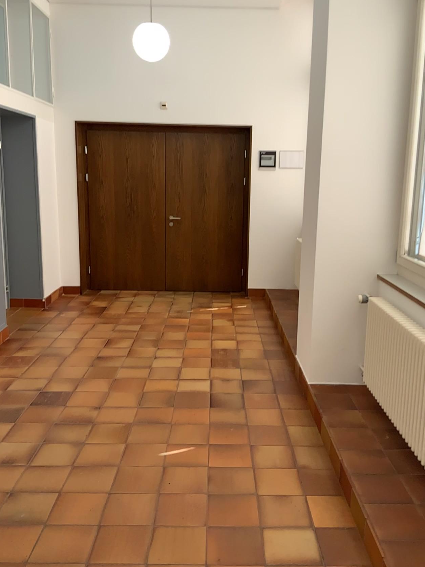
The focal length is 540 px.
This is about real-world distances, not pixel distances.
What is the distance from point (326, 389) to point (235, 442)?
36.9 inches

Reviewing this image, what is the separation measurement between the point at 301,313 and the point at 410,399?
125cm

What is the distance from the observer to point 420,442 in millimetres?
2666

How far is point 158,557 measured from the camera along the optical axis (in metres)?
2.33

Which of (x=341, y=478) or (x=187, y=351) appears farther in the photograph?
(x=187, y=351)

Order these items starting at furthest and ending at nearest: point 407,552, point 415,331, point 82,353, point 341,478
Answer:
point 82,353 → point 341,478 → point 415,331 → point 407,552

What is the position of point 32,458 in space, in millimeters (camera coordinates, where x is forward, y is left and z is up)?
(3091, 1014, -981)

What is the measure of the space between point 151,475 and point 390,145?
258 centimetres

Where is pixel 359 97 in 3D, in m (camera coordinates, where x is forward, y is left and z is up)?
(3.55, -0.98, 1.24)

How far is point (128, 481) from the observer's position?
9.47 ft

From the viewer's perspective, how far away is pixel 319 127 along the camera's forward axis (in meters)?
3.69

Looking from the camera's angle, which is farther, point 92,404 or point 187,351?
point 187,351

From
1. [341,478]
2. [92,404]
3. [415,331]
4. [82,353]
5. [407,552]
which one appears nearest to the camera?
[407,552]

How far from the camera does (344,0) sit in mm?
3470

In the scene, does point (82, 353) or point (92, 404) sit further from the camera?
point (82, 353)

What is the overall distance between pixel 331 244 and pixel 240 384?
4.28ft

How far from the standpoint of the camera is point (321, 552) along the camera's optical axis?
2.36 meters

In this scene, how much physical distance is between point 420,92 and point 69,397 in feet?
10.5

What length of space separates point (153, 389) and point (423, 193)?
2.40 metres

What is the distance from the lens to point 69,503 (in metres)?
2.68

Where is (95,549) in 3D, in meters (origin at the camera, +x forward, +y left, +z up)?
(2.37, 0.50, -1.14)

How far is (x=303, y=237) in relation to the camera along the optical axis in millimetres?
3926

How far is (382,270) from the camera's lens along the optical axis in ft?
12.3
